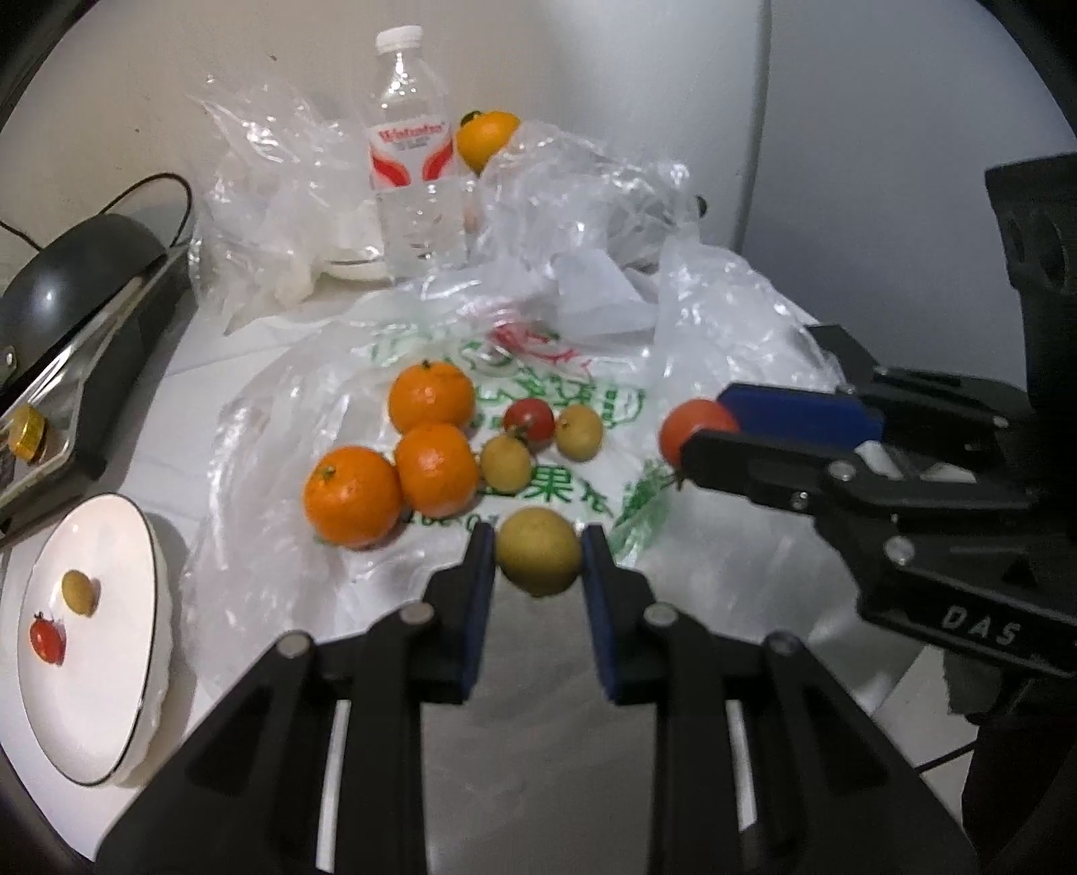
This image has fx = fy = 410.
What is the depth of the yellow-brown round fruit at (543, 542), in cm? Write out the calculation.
Real size ≈ 2.3 cm
Edges: (517, 586), (560, 516)
Size in pixels = √((560 − 517)² + (586 − 516)²) = 82 px
Depth = focal length × real size ÷ size in pixels = 410 × 2.3 ÷ 82 = 11.5 cm
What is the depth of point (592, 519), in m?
0.183
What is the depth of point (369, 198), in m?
0.285
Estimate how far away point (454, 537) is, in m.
0.176
